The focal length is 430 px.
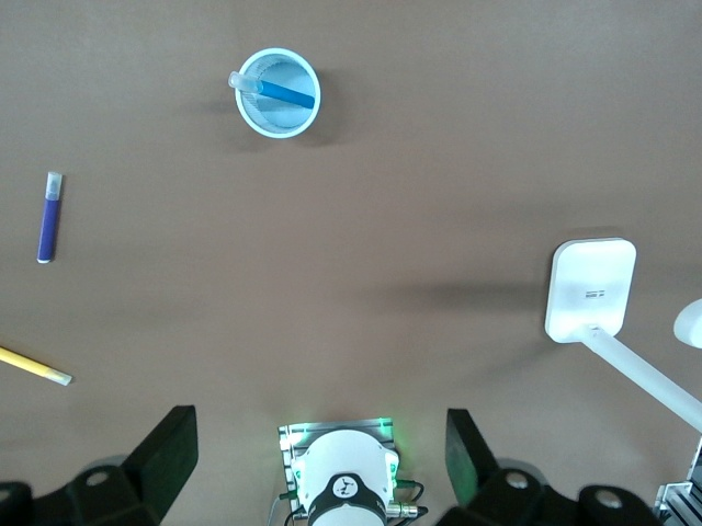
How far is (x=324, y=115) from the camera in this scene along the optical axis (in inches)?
21.70

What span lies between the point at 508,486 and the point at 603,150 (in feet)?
2.002

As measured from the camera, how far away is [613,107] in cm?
56.4

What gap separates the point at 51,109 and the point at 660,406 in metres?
1.056

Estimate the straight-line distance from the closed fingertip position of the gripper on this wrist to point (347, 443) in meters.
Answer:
0.584

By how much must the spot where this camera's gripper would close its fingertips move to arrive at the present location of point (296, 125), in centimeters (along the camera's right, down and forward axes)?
(-6.3, -24.0, 38.4)

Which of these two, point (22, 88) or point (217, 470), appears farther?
point (217, 470)

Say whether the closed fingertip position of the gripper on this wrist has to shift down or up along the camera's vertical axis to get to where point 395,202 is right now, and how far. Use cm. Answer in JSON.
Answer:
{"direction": "up", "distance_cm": 14.8}

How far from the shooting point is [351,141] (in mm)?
565

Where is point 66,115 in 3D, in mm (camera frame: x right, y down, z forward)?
(-367, -191, 537)

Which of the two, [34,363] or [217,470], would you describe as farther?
[217,470]

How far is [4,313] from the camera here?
63.0 cm

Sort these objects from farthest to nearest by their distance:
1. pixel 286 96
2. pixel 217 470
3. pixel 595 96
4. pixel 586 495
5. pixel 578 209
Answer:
pixel 217 470 → pixel 578 209 → pixel 595 96 → pixel 286 96 → pixel 586 495

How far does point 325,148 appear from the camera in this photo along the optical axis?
56.6 cm

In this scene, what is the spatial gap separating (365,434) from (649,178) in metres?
0.590

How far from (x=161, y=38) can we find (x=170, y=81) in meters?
0.048

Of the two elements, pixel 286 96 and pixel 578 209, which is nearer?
pixel 286 96

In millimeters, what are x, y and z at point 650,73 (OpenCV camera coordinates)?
(389, -250, 551)

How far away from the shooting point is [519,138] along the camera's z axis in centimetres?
57.3

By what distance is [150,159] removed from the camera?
560mm

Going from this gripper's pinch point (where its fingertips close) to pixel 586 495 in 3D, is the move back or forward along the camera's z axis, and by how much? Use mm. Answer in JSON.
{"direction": "back", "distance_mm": 66}

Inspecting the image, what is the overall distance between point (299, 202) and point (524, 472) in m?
0.517

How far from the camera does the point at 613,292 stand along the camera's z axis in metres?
0.636

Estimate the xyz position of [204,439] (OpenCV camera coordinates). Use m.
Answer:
(-0.258, 0.303, 0.729)

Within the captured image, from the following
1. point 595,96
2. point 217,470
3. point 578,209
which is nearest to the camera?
point 595,96

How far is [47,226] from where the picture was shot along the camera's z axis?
576 mm

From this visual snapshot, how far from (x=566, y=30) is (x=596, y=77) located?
0.241ft
